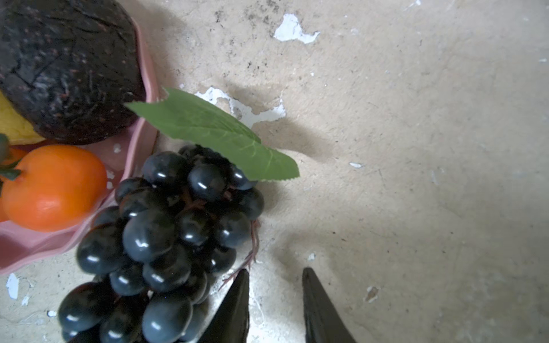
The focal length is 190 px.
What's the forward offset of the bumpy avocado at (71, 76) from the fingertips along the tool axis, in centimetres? ~3.6 centimetres
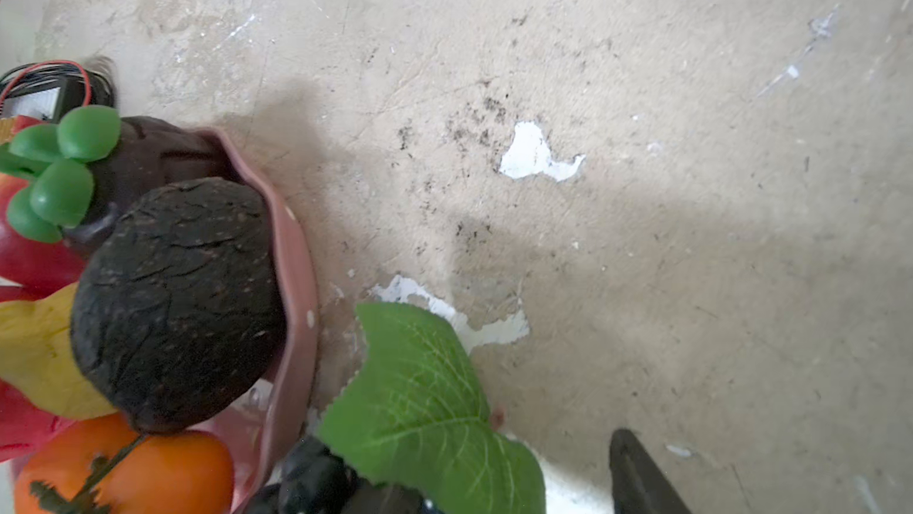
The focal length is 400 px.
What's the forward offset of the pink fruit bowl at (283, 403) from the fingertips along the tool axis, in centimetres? ~4.0 centimetres
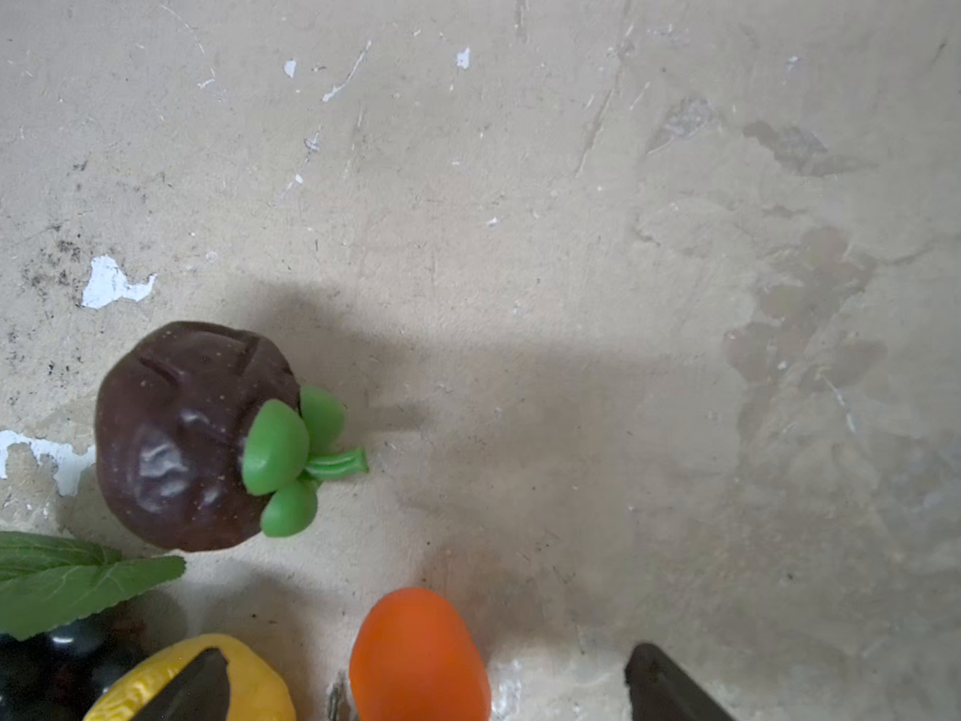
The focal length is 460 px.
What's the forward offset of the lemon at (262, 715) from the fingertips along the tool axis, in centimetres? ~1.6 centimetres
